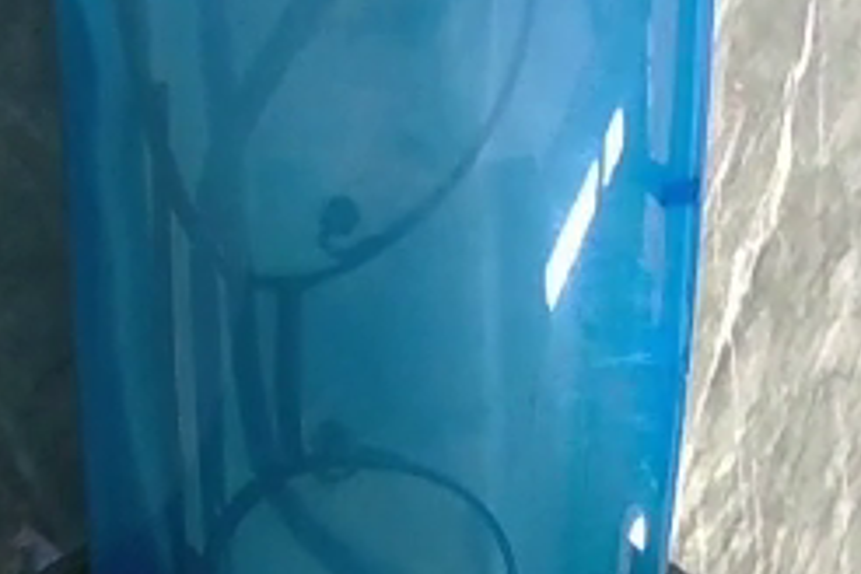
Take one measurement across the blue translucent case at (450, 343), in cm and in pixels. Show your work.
Actual span ~ 5.6 cm
Edge pixels: (78, 343), (687, 343)
Span in pixels = 687 - 78 = 609 px
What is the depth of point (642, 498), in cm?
13.1
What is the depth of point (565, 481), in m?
0.13
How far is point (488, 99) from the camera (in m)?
0.11
